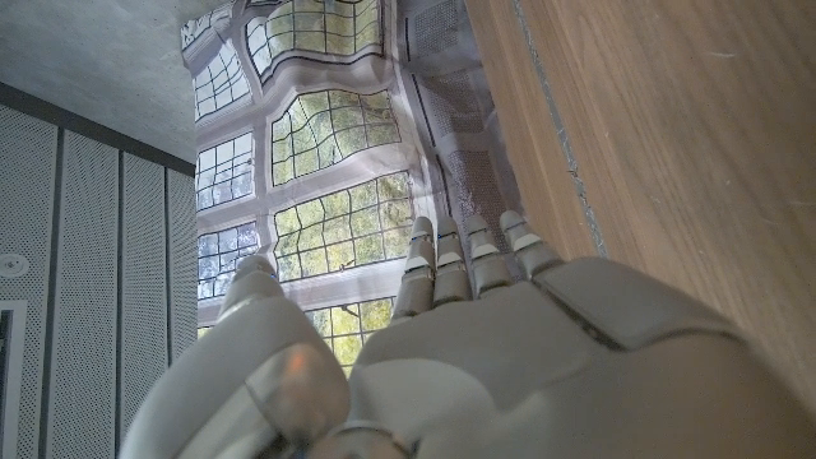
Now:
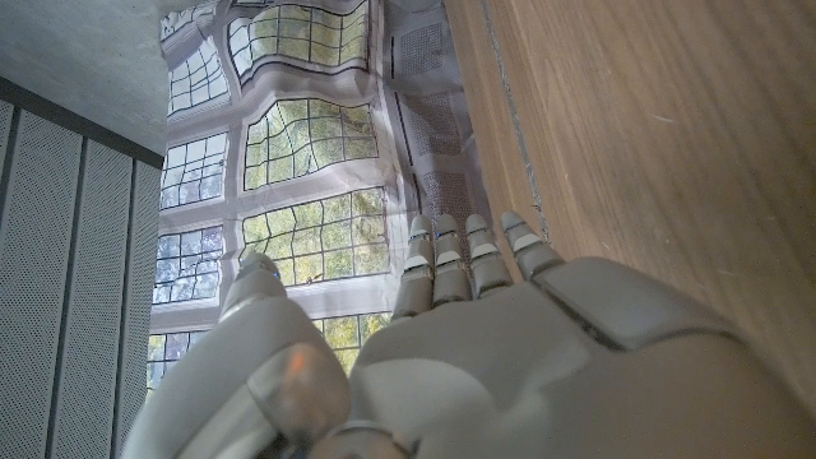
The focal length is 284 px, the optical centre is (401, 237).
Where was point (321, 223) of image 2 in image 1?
[350, 211]
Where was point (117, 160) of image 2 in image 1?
[151, 169]
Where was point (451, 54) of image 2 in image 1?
[467, 29]
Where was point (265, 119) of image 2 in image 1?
[288, 114]
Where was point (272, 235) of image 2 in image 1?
[303, 226]
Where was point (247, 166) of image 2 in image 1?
[274, 162]
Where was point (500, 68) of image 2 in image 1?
[525, 34]
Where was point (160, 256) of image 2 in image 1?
[200, 255]
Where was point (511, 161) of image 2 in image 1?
[541, 129]
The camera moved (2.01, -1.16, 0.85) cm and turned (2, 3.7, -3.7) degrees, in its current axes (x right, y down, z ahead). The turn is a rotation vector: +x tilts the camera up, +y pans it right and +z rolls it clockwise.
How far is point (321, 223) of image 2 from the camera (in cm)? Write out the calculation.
Same point in image 1: (350, 211)
Lens distortion: small
With the camera's turn undone = (350, 211) rotated by (-2, -3.7, 3.7) degrees = (332, 217)
Shift in x = 332 − 321 = 11 px
Pixels from centre = 332 − 401 = -69 px
Depth = (focal length × move right − pixels from centre × move ahead) / shift = (284 × 2.01 − (-69) × 0.85) / 11 = (570.84 − (-58.65)) / 11 = 629.49 / 11 = 57.2 cm
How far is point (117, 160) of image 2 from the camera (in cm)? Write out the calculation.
Same point in image 1: (151, 169)
Lens distortion: small
With the camera's turn undone = (151, 169) rotated by (-2, -3.7, 3.7) degrees = (124, 158)
Shift in x = 124 − 117 = 7 px, too small to triangulate
Estimated depth ≈ 132.9 cm
